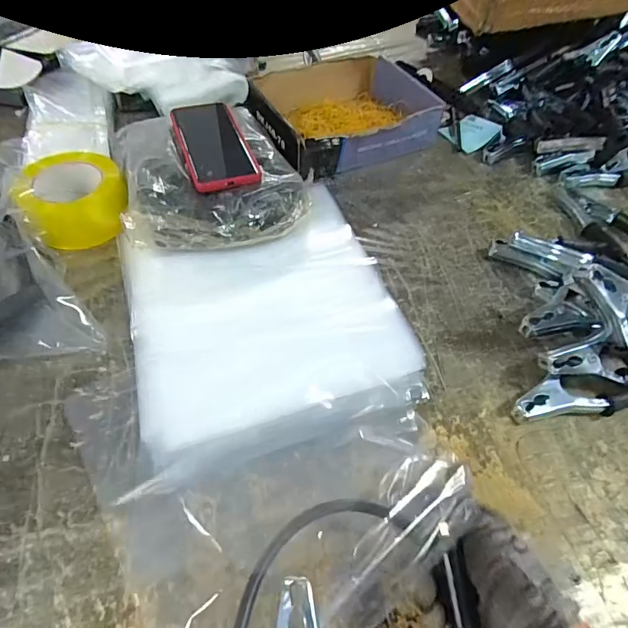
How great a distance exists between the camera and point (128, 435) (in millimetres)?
395

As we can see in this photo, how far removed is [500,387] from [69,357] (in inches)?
17.05

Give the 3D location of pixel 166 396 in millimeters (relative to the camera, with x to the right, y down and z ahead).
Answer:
(-141, 79, 420)

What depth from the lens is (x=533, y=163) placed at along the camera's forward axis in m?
0.675

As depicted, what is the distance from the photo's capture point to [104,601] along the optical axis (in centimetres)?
32.2

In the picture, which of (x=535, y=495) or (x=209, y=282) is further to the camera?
(x=209, y=282)

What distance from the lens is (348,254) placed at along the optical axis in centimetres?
53.5

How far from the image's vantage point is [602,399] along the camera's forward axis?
42.0 cm

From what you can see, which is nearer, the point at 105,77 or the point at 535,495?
the point at 535,495

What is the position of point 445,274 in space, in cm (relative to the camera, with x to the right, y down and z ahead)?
(16.1, -4.8, 53.7)

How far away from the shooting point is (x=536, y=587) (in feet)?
0.875

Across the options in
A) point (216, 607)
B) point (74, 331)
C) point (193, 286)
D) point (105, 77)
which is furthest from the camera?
point (105, 77)

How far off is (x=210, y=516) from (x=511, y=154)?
2.202ft

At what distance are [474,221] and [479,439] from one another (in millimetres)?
312

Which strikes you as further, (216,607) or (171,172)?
(171,172)

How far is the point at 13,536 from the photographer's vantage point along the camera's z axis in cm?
34.2

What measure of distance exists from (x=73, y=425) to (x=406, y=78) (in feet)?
2.194

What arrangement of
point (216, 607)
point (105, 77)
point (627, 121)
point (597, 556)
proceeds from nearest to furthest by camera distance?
point (216, 607) → point (597, 556) → point (105, 77) → point (627, 121)

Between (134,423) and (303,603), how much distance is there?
0.219 metres

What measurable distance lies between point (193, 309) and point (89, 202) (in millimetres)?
177

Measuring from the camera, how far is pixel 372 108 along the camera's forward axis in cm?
71.9

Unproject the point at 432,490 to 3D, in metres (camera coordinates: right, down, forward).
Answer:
(0.090, 0.134, 0.335)

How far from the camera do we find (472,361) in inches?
18.29
